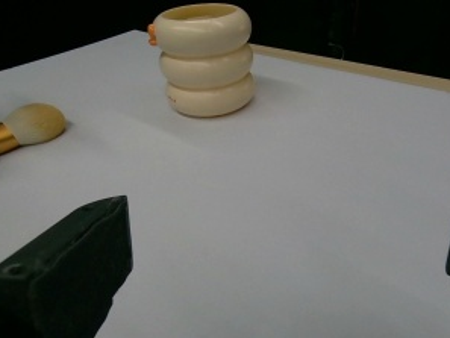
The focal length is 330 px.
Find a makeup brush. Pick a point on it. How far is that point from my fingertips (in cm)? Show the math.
Where the fingertips would meet: at (281, 200), depth ≈ 11.2 cm
Makeup brush: at (34, 125), depth ≈ 34.0 cm
Forward = object depth − fingertip depth = 34.0 − 11.2 = 22.8 cm
Right of the fingertips ≈ -23.9 cm
Down from the fingertips ≈ -6.5 cm
Distance = √(forward² + right² + down²) = √(22.8² + (-23.9)² + (-6.5)²) = 33.7 cm
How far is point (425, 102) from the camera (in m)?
0.367
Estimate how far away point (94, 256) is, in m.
0.074
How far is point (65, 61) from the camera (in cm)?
56.1
